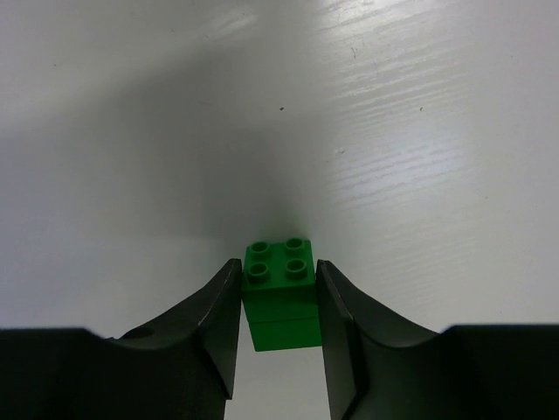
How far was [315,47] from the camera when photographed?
4.82 inches

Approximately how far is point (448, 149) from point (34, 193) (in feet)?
0.589

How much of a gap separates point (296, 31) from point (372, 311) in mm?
96

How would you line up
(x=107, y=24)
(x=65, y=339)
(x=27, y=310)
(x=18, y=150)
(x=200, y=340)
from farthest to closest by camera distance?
(x=27, y=310) → (x=18, y=150) → (x=107, y=24) → (x=200, y=340) → (x=65, y=339)

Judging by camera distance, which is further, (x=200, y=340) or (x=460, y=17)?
(x=460, y=17)

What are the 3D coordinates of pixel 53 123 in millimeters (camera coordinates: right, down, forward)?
(-92, -36, 134)

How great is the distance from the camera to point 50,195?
0.493 feet

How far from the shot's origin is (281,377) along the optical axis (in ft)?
0.716

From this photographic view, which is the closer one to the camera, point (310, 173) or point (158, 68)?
point (158, 68)

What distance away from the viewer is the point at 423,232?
0.538 feet

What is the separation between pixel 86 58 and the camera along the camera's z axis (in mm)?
123

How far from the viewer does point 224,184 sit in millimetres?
149

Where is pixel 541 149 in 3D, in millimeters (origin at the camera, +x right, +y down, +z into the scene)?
(108, -28, 144)

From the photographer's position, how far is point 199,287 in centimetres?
17.8

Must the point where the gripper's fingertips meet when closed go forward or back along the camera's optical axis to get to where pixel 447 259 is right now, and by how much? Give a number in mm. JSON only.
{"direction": "forward", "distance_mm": 24}

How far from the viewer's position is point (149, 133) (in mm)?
137

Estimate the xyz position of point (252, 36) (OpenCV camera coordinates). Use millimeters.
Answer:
(-12, -63, 120)

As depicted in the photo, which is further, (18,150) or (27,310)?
(27,310)

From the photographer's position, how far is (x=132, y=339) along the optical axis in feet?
0.223

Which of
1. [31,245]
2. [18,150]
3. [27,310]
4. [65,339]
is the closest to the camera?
[65,339]

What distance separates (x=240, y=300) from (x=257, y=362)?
9.4 centimetres

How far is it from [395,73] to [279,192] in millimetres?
66

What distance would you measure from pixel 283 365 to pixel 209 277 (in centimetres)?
8.0

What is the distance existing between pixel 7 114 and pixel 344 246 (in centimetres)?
15.1

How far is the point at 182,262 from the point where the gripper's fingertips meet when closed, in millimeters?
53

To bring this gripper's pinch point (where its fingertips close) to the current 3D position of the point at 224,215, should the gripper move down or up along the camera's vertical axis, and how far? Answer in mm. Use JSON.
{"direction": "up", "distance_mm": 21}

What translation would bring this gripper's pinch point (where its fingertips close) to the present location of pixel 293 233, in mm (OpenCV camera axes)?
(6, -13, 14)
